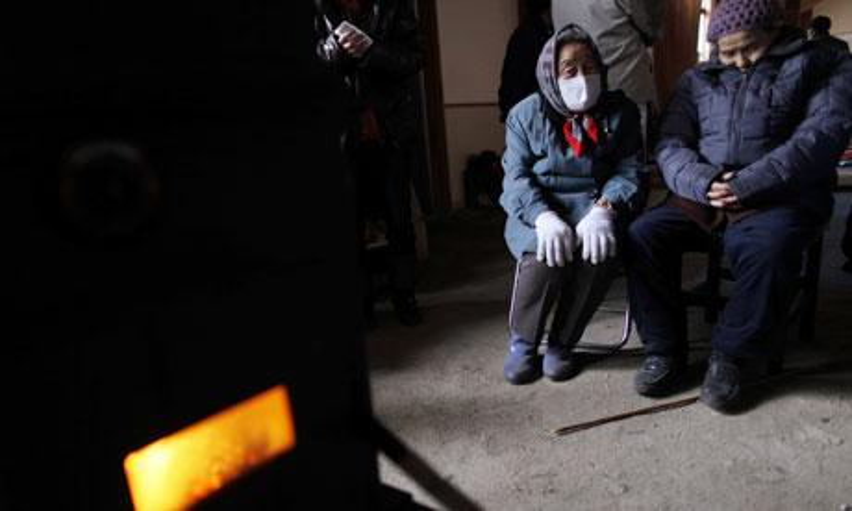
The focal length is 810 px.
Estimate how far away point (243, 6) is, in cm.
146.2
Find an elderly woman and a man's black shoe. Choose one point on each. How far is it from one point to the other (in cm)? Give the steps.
Elderly woman: pixel (567, 202), depth ≈ 277.9 cm
Man's black shoe: pixel (723, 382), depth ≈ 246.2 cm
Gap across the image ≈ 70.0 cm
Depth gap = 277.9 - 246.2 = 31.7 cm
Distance = √(gap across the image² + depth gap²) = √(70.0² + 31.7²) = 76.8 cm
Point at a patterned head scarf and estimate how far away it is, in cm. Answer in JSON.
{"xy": [551, 89], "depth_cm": 270.2}
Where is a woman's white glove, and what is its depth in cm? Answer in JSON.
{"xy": [597, 234], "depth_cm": 259.2}
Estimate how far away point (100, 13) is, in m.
1.337
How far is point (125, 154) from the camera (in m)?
1.348
